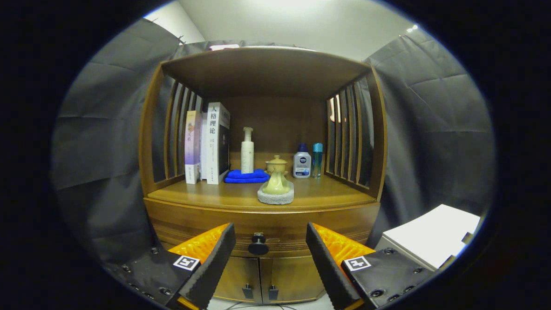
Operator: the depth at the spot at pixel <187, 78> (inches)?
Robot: About 14 in
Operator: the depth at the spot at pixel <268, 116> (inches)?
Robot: About 24 in
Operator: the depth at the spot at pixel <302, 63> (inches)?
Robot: About 12 in
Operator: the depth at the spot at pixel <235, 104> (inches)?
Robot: About 23 in
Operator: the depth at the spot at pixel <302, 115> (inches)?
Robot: About 24 in
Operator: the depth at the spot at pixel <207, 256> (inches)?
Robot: About 3 in
